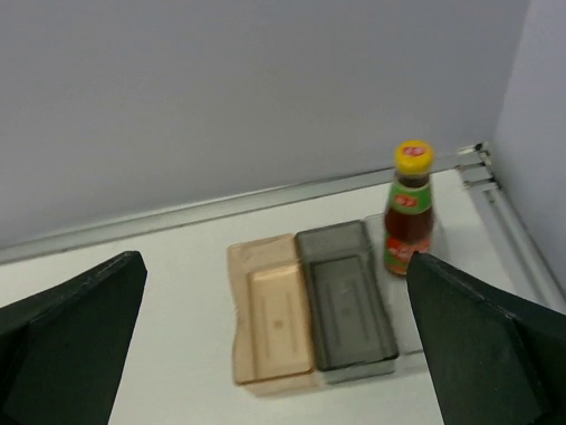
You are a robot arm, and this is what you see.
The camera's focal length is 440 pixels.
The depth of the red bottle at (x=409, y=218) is 0.425 meters.
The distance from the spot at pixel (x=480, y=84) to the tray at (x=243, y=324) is 0.406 meters.
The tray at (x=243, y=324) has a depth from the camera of 0.509 meters.
